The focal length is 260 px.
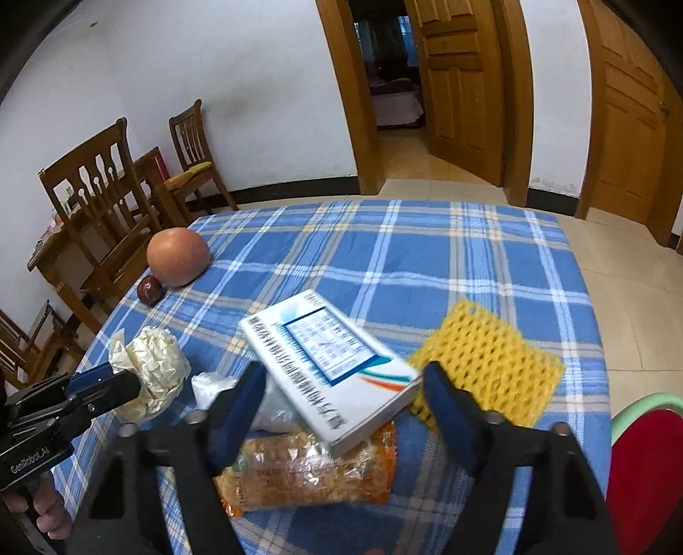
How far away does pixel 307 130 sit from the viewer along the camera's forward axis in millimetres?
1278

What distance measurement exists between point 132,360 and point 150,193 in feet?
4.42

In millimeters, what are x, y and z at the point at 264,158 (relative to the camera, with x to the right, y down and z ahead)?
(-505, -904, 1488)

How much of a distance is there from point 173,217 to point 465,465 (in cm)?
147.8

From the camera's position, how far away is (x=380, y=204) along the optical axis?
0.28m

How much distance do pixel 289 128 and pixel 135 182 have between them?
935 mm

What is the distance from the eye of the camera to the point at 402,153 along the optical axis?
198.9 centimetres

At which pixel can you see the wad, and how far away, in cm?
(154,367), 12.1 cm

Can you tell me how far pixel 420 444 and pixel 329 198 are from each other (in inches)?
63.81

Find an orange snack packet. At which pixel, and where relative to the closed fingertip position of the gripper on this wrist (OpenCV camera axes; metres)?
(307, 474), offset (-0.017, 0.045, -0.029)

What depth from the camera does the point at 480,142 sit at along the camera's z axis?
127.8cm

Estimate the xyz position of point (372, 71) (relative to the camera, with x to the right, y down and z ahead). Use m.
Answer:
(0.428, -3.150, 2.649)

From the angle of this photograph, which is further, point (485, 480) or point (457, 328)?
point (457, 328)

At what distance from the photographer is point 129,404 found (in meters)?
0.11

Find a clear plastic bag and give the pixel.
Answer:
(209, 384)

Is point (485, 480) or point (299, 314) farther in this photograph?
point (299, 314)

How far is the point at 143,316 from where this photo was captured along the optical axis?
0.812ft

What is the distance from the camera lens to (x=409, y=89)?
238.9cm

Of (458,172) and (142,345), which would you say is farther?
(458,172)

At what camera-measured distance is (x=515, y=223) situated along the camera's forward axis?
0.695 feet

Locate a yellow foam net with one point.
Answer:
(487,363)

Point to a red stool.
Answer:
(645,470)
